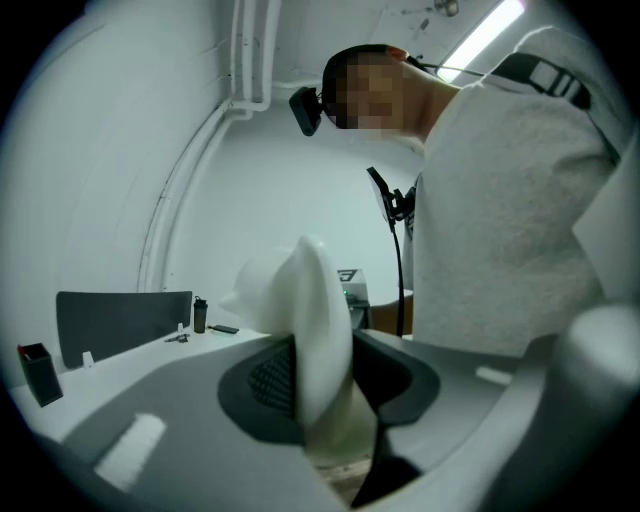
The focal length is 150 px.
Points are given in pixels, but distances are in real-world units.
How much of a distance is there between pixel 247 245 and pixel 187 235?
1.614 feet

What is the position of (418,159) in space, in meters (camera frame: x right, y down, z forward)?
(1.560, -1.569, 1.967)

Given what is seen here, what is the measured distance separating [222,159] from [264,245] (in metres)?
0.944

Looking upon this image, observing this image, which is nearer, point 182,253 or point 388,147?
point 182,253

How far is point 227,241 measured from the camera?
1.002 m

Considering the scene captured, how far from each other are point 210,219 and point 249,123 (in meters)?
1.230

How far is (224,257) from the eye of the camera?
3.207 ft

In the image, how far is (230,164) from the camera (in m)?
1.113

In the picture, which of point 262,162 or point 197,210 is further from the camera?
point 262,162

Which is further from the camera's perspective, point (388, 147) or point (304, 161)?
point (388, 147)

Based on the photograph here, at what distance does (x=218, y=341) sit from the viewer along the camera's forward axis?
65.7 centimetres

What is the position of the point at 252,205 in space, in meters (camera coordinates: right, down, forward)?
(-0.556, -0.401, 1.107)

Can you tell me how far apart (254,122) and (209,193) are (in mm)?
1039

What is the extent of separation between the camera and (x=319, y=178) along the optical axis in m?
1.340

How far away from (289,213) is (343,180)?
0.671m

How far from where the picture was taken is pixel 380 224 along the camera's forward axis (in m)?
1.418

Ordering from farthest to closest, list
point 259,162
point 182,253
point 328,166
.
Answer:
point 328,166
point 259,162
point 182,253

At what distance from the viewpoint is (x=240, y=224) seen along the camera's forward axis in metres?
1.053

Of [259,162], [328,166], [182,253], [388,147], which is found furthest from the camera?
[388,147]

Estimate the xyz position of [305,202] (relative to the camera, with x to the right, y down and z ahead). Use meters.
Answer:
(-0.145, -0.457, 1.246)

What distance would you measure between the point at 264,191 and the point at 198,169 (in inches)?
23.73

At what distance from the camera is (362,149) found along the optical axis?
1.615 meters

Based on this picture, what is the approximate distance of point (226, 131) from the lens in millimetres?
1146
